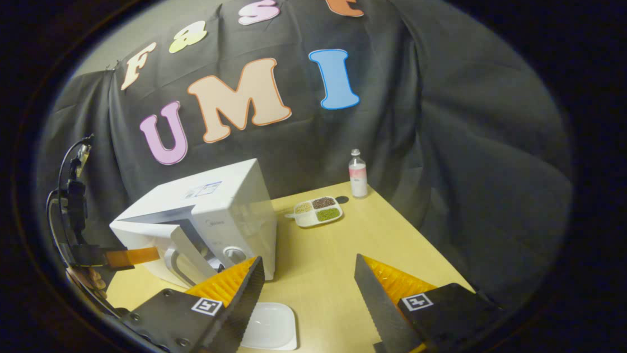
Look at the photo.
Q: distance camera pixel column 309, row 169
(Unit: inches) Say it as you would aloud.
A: Twenty-nine inches.
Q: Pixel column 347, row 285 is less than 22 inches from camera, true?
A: Yes.
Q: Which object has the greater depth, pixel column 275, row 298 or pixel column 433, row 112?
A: Pixel column 433, row 112.
